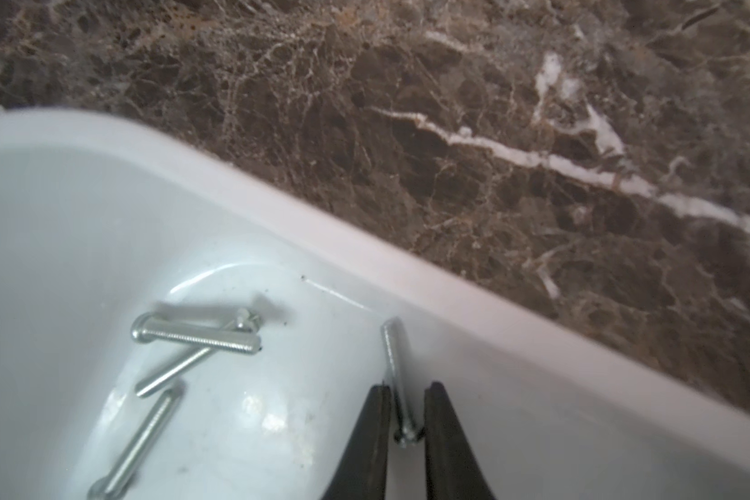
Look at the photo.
[INFO] the longest screw at pixel (410, 433) distance (gripper tips): 0.3 inches
